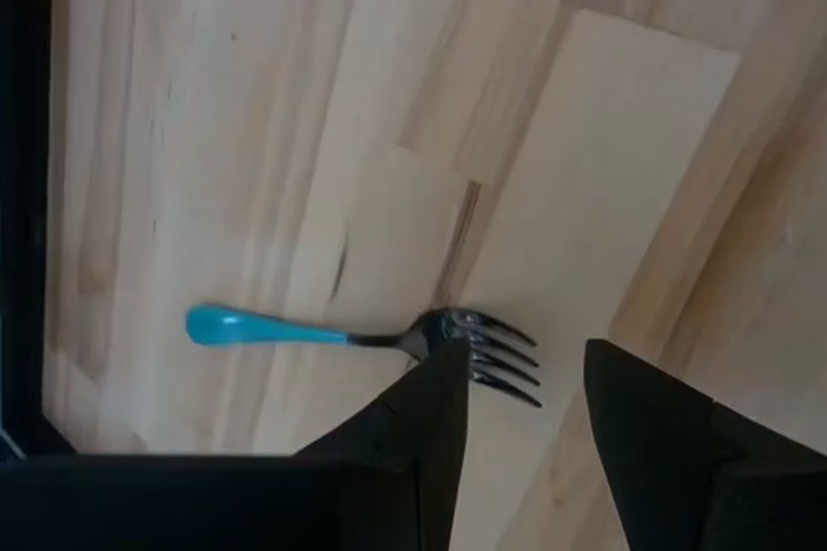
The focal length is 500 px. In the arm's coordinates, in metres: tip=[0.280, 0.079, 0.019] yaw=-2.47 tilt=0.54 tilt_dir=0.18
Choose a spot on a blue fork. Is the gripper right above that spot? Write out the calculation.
Blue fork: at (221, 326)
Spot straight below the gripper: (578, 338)
Gap right in the picture ≈ -0.151 m
Gap up in the picture ≈ -0.009 m, ignoring height (the point only appears above the landing spot because of the viewpoint)
Picture right, in the arm's axes = (cos(yaw), sin(yaw)) = (cos(-2.47), sin(-2.47)) = (-0.783, -0.622)
Picture up, in the arm's axes = (-sin(yaw), cos(yaw)) = (0.622, -0.783)
Move = gap right · picture right + gap up · picture up = -0.151 · (-0.783, -0.622) + (-0.009) · (0.622, -0.783) = (0.113, 0.101) m
Target = tip + move = (0.280, 0.079) + (0.113, 0.101) = (0.393, 0.180) m
Distance to move = √(0.113² + 0.101²) = 0.152 m
Lined up (within 0.02 m)? 0.152 ≥ 0.02, so no
